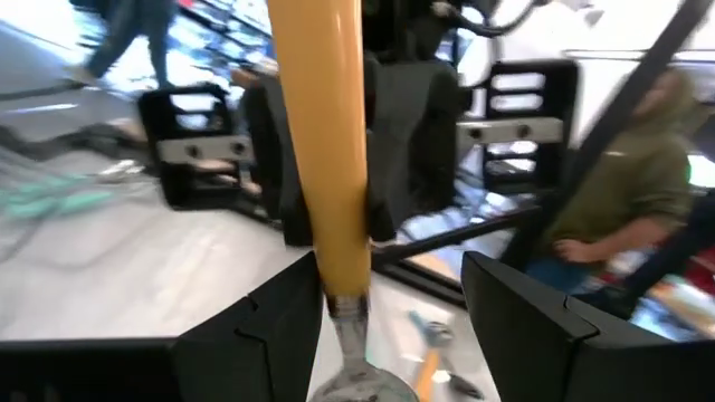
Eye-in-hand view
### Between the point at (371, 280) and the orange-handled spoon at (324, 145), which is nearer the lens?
the orange-handled spoon at (324, 145)

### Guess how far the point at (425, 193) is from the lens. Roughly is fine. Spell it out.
fifteen centimetres

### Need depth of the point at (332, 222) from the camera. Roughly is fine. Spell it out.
nine centimetres

